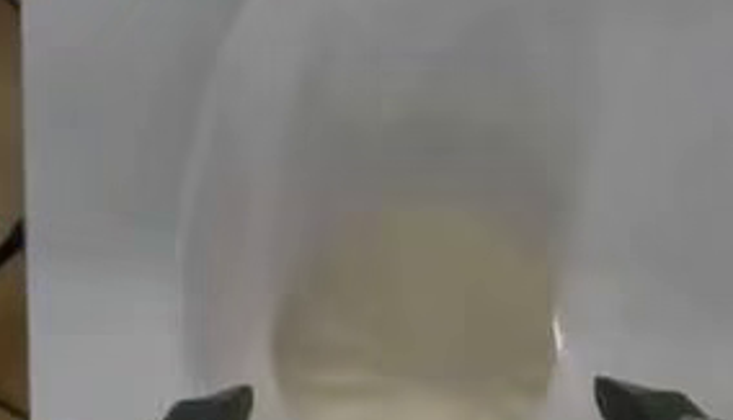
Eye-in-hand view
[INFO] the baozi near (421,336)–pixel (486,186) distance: 5 cm
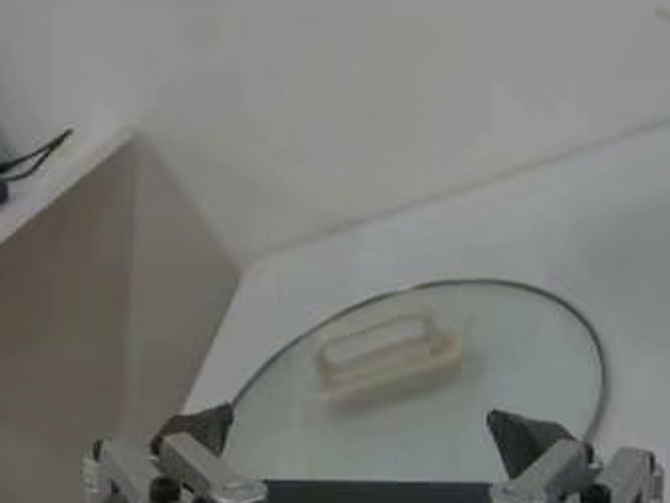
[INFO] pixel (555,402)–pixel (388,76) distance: 41 cm
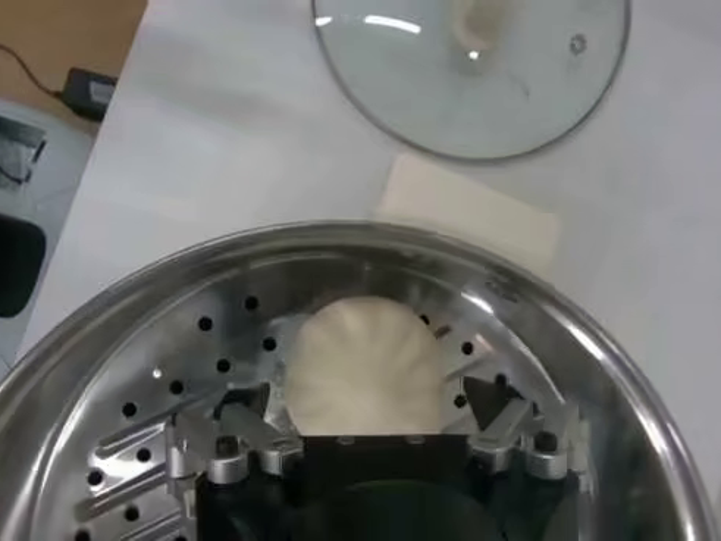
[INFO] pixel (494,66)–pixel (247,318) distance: 31 cm
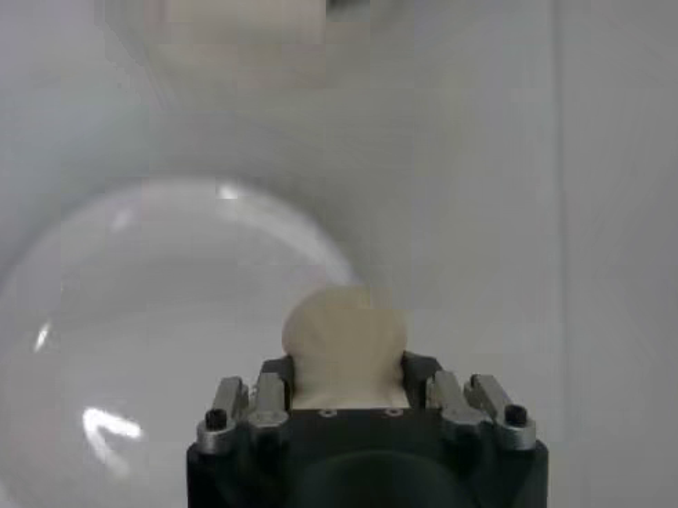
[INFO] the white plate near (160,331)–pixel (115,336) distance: 4 cm
